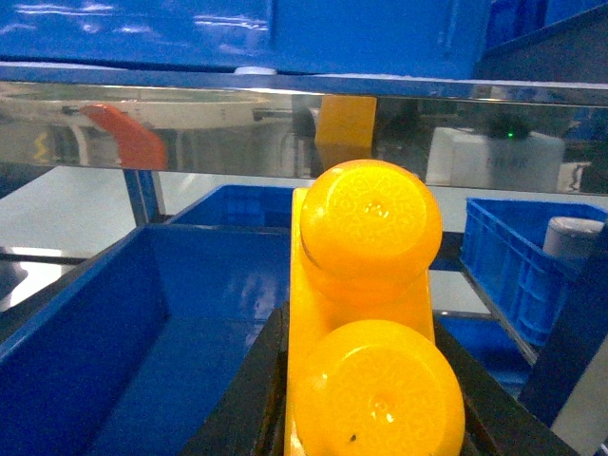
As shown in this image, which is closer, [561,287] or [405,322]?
[405,322]

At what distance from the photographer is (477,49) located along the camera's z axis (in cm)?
22.5

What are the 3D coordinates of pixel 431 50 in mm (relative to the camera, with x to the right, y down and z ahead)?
(71, -111, 225)

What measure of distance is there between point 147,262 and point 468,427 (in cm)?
59.5

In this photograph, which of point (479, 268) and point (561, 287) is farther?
point (479, 268)

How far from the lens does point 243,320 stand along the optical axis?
648 mm

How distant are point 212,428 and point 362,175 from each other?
1.92 inches

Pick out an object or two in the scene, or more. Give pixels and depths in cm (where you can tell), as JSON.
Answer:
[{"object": "steel shelf rail", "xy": [286, 134]}, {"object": "yellow block", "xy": [369, 313], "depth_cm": 7.3}]

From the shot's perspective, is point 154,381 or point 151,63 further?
point 154,381

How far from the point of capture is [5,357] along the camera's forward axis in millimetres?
330

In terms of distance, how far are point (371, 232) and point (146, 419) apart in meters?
0.514

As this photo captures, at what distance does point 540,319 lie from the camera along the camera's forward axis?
2.034ft

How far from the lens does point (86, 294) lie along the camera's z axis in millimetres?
442

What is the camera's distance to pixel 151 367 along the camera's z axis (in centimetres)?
54.8

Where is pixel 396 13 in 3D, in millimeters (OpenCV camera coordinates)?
(48, -128, 217)

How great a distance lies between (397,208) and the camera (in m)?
0.065

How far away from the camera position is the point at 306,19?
0.218m

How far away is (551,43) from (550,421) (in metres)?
0.297
